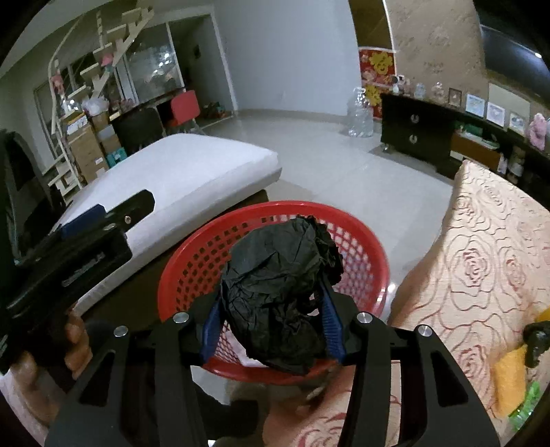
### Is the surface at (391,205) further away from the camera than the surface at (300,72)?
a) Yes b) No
b) No

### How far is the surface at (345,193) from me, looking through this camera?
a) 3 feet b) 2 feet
a) 3 feet

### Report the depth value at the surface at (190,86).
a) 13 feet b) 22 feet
a) 13 feet

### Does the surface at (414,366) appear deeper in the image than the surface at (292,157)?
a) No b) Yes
a) No

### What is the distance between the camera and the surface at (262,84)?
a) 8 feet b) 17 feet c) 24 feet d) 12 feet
a) 8 feet

